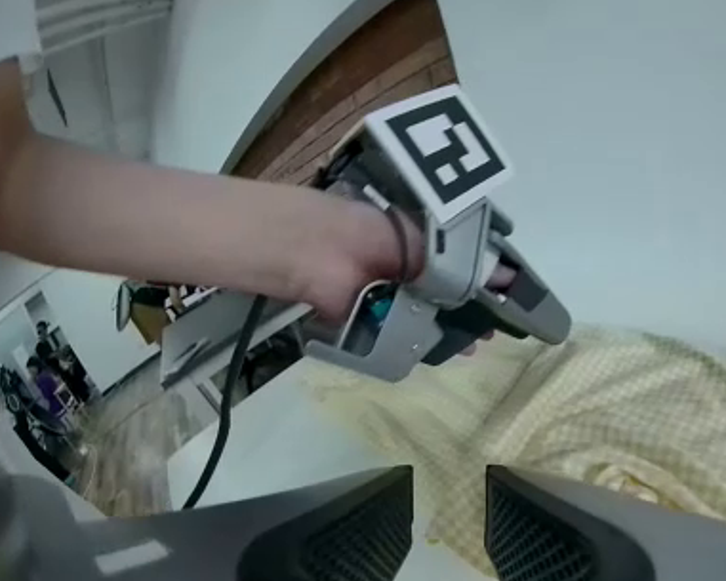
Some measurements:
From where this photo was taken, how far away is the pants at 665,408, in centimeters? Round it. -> 11 cm
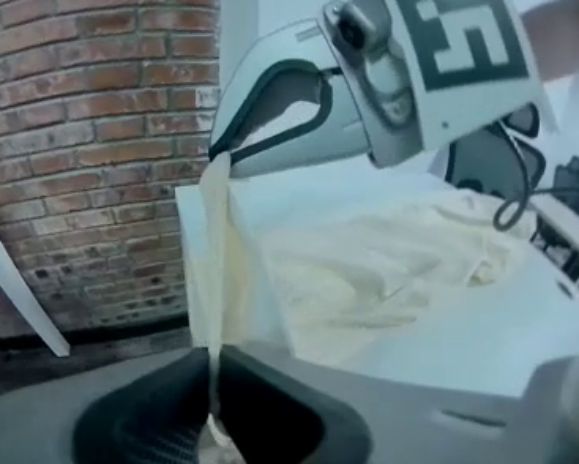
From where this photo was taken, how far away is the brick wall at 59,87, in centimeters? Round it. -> 29 cm
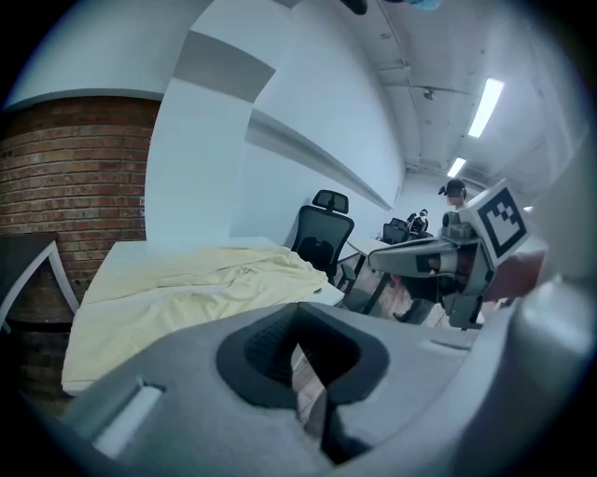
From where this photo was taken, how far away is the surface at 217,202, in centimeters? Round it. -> 64 cm
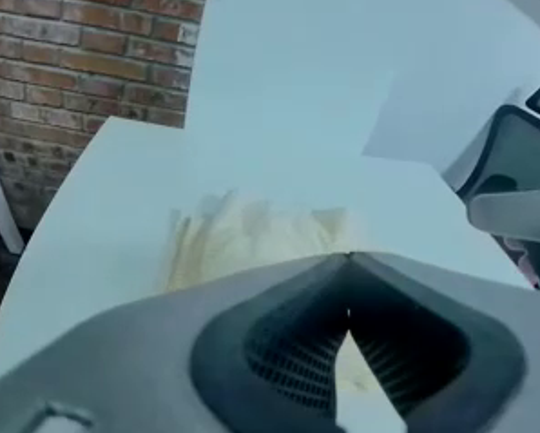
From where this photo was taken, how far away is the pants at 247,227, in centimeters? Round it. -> 41 cm
